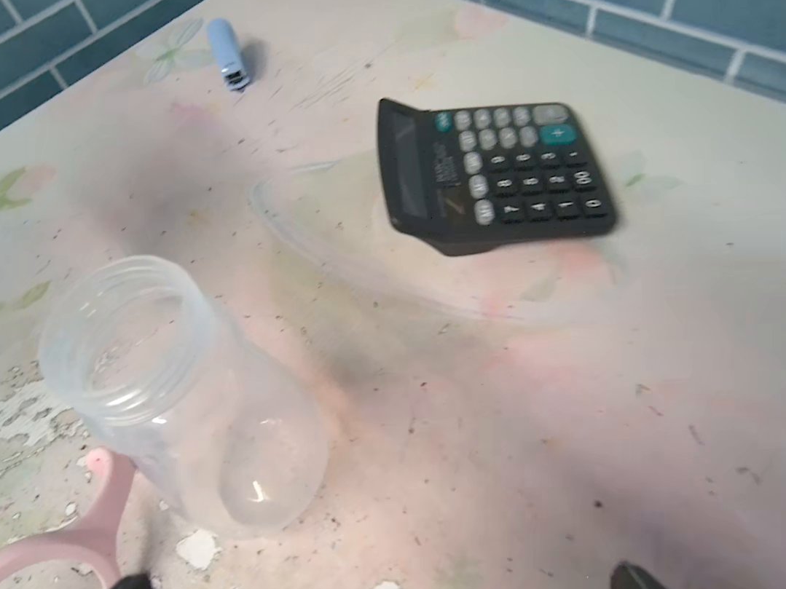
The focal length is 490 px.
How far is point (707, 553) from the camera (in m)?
0.216
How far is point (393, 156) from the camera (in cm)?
32.4
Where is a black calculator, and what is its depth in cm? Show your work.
Position in the image: (489, 175)
Opposite edges: (381, 175), (604, 181)
Size in the image = √((604 - 381)² + (181 - 175)²) = 223 px
Real size ≈ 14.5 cm
Distance = focal length × real size / size in the image = 490 × 14.5 / 223 = 31.9 cm
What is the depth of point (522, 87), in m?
0.404
